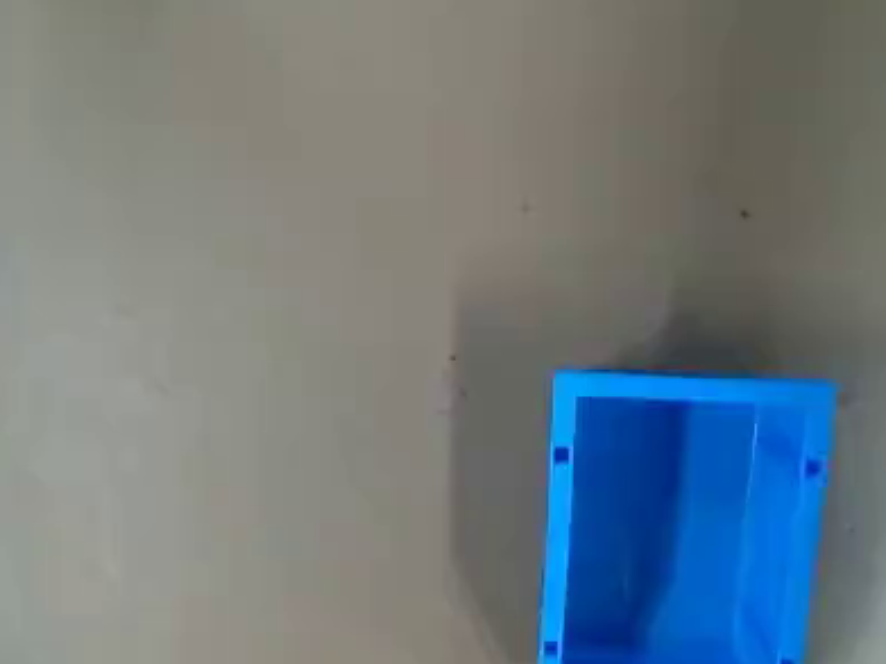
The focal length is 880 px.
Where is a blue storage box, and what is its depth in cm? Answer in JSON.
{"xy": [687, 479], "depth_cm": 44.1}
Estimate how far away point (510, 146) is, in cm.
42.3
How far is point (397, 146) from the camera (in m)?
0.43
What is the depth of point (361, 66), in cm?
42.6
